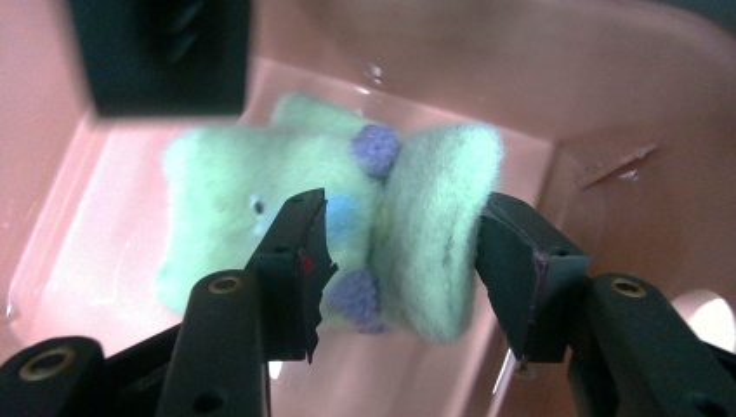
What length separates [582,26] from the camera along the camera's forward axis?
8.7 cm

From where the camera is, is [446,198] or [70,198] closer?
[446,198]

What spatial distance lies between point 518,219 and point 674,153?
5.3 centimetres

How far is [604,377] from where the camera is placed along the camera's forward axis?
0.210 ft

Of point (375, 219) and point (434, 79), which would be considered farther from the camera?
point (434, 79)

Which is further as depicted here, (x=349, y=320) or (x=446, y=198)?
(x=349, y=320)

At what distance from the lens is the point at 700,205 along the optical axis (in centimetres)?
9.0

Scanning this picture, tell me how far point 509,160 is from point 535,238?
8.2 cm

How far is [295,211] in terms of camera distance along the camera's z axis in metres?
0.089

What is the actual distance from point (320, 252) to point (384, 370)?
0.081 meters

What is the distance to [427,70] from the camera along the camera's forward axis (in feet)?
0.441

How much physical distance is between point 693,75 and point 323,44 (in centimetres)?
11.7

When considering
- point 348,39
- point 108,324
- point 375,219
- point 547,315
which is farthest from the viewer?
point 108,324

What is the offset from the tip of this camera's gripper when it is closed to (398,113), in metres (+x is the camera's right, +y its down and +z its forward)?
(0.003, -0.048, 0.049)

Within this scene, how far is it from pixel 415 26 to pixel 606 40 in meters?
0.051

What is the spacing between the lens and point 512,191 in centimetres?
14.7

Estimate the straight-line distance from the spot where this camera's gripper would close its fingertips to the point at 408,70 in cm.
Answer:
6.5

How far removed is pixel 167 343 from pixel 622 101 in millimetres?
124

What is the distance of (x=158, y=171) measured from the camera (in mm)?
184

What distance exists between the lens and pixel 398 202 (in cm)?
11.3

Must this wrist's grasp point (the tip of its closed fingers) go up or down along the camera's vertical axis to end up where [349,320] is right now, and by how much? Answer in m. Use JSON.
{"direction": "down", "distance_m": 0.027}

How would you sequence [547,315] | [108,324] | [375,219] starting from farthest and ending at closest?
[108,324]
[375,219]
[547,315]

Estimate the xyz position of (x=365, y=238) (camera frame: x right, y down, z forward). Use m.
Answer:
(-0.001, 0.008, 0.106)

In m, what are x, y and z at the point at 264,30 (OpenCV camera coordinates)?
(-0.043, -0.074, 0.156)

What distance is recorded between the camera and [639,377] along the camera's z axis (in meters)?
0.050

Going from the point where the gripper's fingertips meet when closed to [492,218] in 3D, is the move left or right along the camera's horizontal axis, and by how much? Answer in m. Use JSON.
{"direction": "right", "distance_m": 0.018}

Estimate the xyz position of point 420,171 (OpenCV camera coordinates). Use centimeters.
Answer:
(1.3, -0.9, 9.4)
